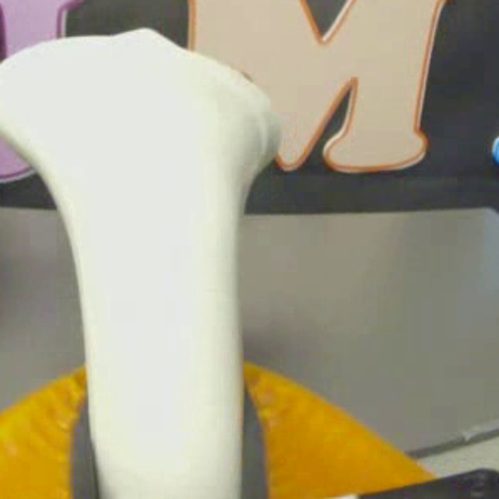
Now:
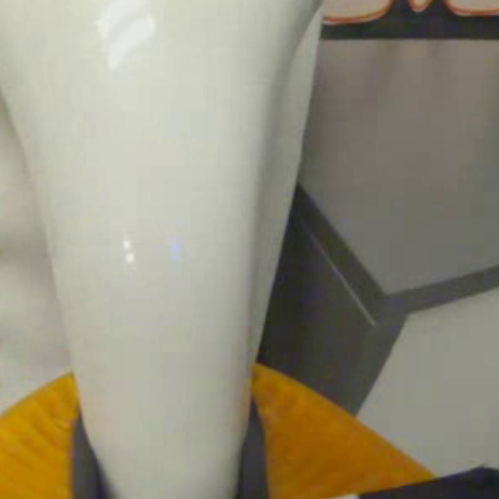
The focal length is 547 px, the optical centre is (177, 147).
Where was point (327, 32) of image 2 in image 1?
hidden
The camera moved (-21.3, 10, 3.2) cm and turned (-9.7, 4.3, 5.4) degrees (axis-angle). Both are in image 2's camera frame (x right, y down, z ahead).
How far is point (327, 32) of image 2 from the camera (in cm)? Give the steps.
Same point in image 1: hidden, so can't triangulate
Estimated depth ≈ 58.2 cm
